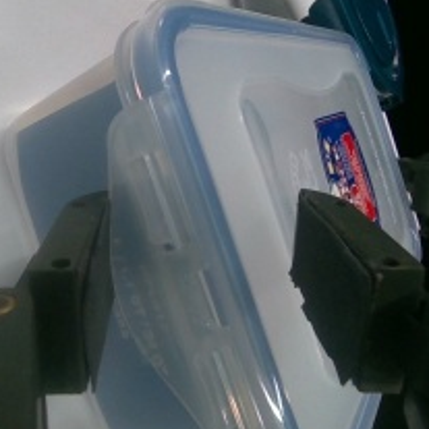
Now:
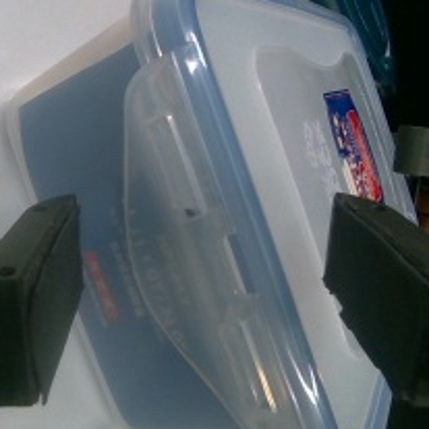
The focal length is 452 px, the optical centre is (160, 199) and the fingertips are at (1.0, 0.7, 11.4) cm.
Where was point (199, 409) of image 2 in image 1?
out of view
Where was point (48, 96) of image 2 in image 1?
[43, 124]
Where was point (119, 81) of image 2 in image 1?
[106, 115]
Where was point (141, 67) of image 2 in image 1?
[123, 108]
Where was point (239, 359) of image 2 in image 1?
[212, 389]
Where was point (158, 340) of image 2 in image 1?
[142, 362]
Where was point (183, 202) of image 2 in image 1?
[160, 236]
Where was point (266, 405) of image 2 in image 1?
out of view
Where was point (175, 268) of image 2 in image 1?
[155, 296]
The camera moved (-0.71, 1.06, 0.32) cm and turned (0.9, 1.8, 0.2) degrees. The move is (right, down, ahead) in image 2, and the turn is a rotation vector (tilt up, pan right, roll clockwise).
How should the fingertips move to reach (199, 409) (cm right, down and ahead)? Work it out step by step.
Same point in image 1: out of view, so can't triangulate
Depth by eye: about 9.9 cm
Right of the camera = (x - centre x) * depth / focal length = (199 - 160) * 9.9 / 452 = 0.9 cm
Down from the camera = (y - centre y) * depth / focal length = (409 - 199) * 9.9 / 452 = 4.6 cm
From the fingertips = (right, down, depth) - fingertips = (0.9, 4.6, 9.9) - (1.0, 0.7, 11.4) = (-0.1, 3.9, -1.5) cm
If I closed now, would that point be between the fingertips? no
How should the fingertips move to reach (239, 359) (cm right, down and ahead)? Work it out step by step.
Same point in image 1: (212, 389)
Lens distortion: small
Without the rotation = (212, 389) rotated by (-0.9, -1.8, -0.2) degrees = (199, 397)
Parallax in x = 199 - 239 = -40 px
Pixels from centre = 199 - 160 = 39 px
Depth = (focal length * move right - pixels from centre * move ahead) / parallax = (452 * (-0.71) - 39 * 0.32) / (-40) = (-320.92 - 12.48) / (-40) = -333.4 / (-40) = 8.3 cm
Right of the camera = (x - centre x) * depth / focal length = (239 - 160) * 8.3 / 452 = 1.5 cm
Down from the camera = (y - centre y) * depth / focal length = (359 - 199) * 8.3 / 452 = 2.9 cm
From the fingertips = (right, down, depth) - fingertips = (1.5, 2.9, 8.3) - (1.0, 0.7, 11.4) = (0.5, 2.2, -3.1) cm
If I closed now, would that point be between the fingertips? maybe
